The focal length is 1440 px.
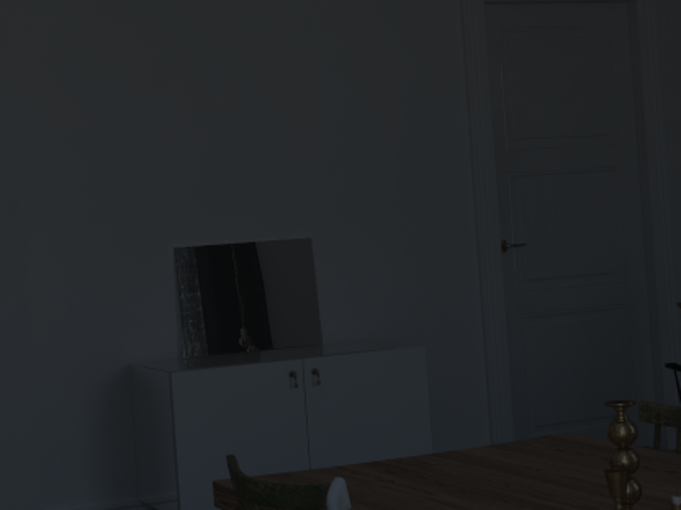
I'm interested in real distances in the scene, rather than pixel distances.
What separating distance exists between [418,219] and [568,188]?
3.04 feet

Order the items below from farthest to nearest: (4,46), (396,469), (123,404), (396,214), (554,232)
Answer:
(554,232) > (396,214) > (123,404) > (4,46) > (396,469)

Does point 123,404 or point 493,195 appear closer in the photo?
point 123,404

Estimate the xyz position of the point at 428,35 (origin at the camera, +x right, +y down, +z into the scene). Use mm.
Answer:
(425, -1082, 7144)

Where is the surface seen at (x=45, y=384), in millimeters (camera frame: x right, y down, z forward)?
(-1297, 574, 6259)

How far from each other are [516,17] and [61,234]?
2657mm

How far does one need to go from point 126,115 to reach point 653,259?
2.95 meters

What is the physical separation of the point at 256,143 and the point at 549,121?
1.67 meters

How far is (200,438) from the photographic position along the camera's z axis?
5.99 metres

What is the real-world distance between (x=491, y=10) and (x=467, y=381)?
1.87 metres

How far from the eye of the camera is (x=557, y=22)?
297 inches

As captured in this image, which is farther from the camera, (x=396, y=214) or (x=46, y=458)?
(x=396, y=214)

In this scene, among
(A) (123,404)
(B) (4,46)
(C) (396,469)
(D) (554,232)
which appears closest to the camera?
(C) (396,469)

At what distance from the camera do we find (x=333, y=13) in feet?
22.7

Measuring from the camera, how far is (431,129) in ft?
23.5

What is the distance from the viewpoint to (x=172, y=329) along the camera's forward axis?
6533 millimetres

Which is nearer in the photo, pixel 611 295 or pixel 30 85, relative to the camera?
pixel 30 85

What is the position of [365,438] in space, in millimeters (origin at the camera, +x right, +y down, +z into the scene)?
(105, 799, 6344)

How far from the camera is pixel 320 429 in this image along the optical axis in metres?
6.24

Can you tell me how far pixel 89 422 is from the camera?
6.35 metres

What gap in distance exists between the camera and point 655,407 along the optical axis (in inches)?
143

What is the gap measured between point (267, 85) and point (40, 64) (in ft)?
3.62

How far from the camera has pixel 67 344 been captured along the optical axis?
20.7ft
